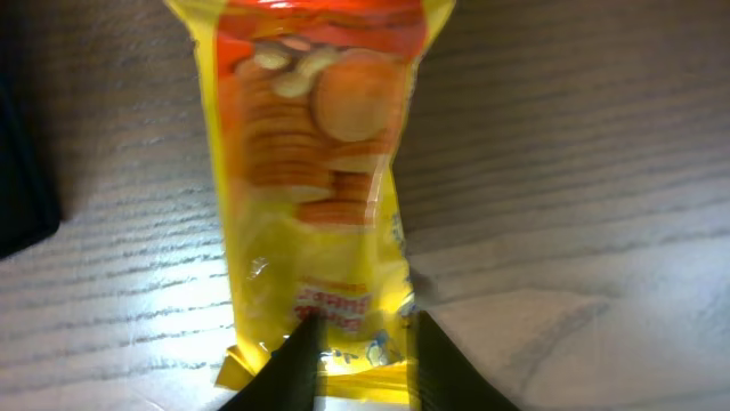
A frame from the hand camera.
Query: Would you say the spot at pixel column 353, row 227 is behind the spot at pixel column 507, row 168, depth-wise, from the camera's view?
Result: No.
Query: So how far away from us is the spot at pixel column 622, row 301 in this picture (cm)?
Result: Around 13.6 centimeters.
Query: Work out how far the spot at pixel column 507, row 168 is from the spot at pixel column 526, row 255. (Unit: cm)
Result: Around 3.2 centimeters.
Query: Estimate depth: the spot at pixel column 526, row 255. (Unit: cm)
Result: Around 12.7 centimeters.
Query: camera to the spot at pixel column 463, row 327 distance pls
(Unit: cm)
Result: Around 13.0 centimeters.
Query: how far between the spot at pixel column 32, row 347 and the spot at pixel column 353, row 227
(Unit: cm)
Result: Around 11.1 centimeters.
Query: Using depth, how far is the spot at pixel column 634, row 244 from the spot at pixel column 463, row 327 (cm)?
Result: Around 6.9 centimeters.
